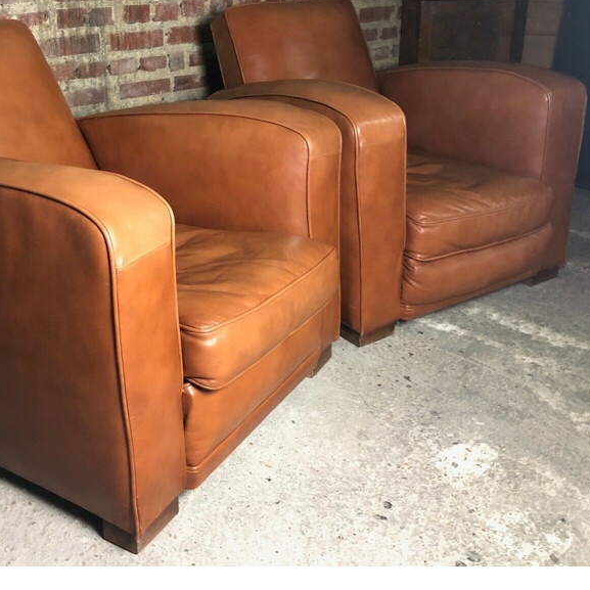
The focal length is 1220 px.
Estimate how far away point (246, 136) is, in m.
2.748
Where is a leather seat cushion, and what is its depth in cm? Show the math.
Location: (245, 296)
Edges: (182, 345), (321, 242)
Apparent size = √((321 - 182)² + (345 - 242)²) = 173 px
Physical size ≈ 34.3 cm
Distance from the camera = focal length × physical size / apparent size = 1220 × 34.3 / 173 = 241.9 cm
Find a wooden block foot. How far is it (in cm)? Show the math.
Location: (144, 537)
Edges: (108, 541), (177, 512)
Apparent size = √((177 - 108)² + (541 - 512)²) = 75 px
Physical size ≈ 13.9 cm
Distance from the camera = focal length × physical size / apparent size = 1220 × 13.9 / 75 = 226.1 cm
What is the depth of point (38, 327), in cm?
217.5
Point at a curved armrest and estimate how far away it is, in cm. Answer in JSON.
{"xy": [25, 318], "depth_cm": 218.7}
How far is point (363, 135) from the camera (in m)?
2.811
